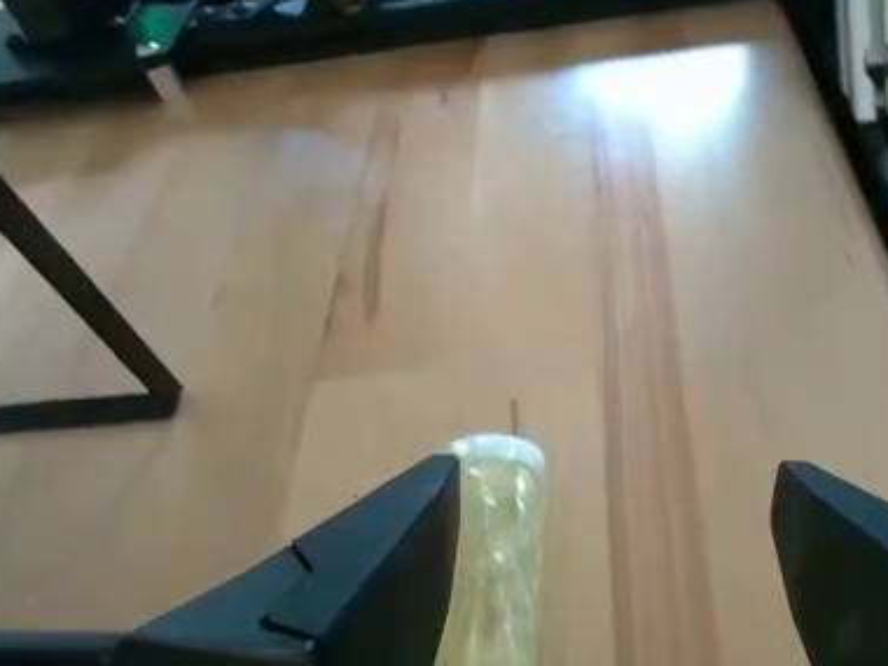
[request] Looking down the gripper's axis, how far ahead of the tips is the wooden board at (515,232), in centimeters? Just the number.
[reply] 18.3
[request] left or right of the jaws: the wooden board
[reply] left
